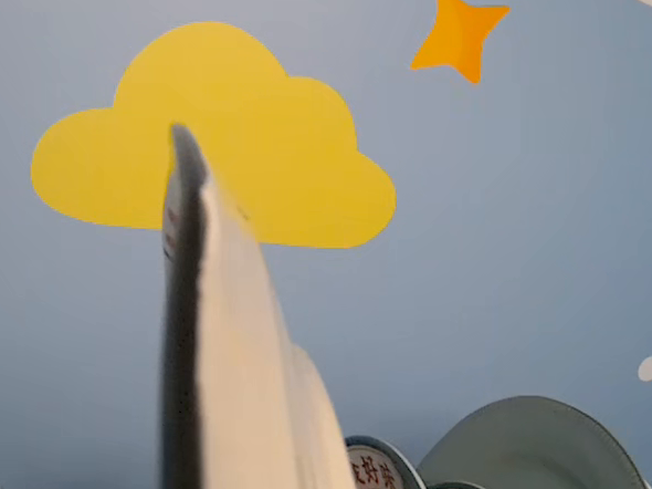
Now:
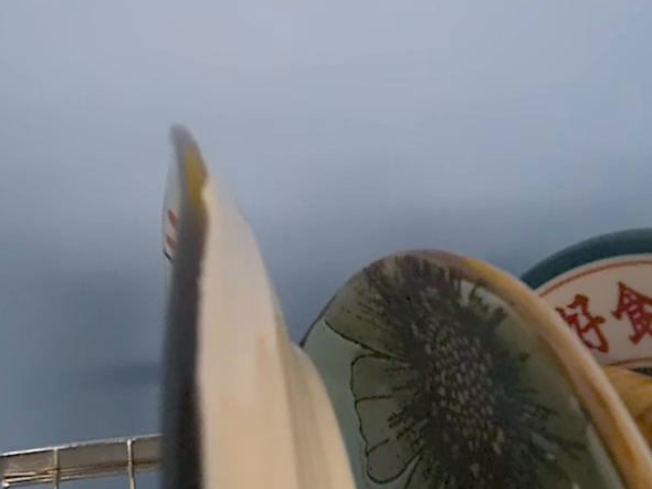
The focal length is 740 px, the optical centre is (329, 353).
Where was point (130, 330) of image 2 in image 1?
out of view
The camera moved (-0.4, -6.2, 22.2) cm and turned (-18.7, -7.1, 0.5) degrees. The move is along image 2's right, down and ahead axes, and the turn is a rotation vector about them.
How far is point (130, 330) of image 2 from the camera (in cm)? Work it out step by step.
In image 1: out of view, so can't triangulate
Depth ≈ 38.6 cm
